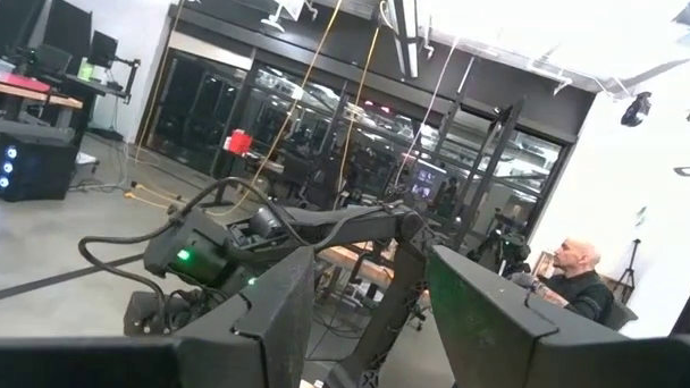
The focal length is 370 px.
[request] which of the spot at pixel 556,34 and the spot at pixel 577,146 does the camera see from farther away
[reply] Probably the spot at pixel 577,146.
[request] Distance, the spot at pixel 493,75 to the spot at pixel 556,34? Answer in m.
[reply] Around 0.99 m.
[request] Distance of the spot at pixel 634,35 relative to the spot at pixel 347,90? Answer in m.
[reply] 2.84 m
